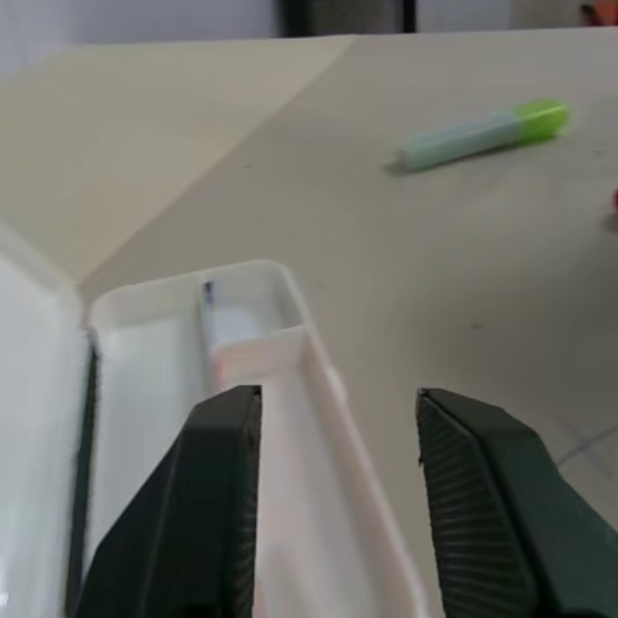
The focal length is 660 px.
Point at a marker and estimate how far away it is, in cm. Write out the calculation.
Pixel: (536, 121)
Opposite edges: (398, 155), (569, 113)
Size in pixels = √((569 - 398)² + (155 - 113)²) = 176 px
Real size ≈ 11.5 cm
Distance from the camera = focal length × real size / size in pixels = 660 × 11.5 / 176 = 43.1 cm
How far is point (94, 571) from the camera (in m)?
0.06
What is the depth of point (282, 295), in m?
0.29
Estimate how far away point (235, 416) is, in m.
0.08
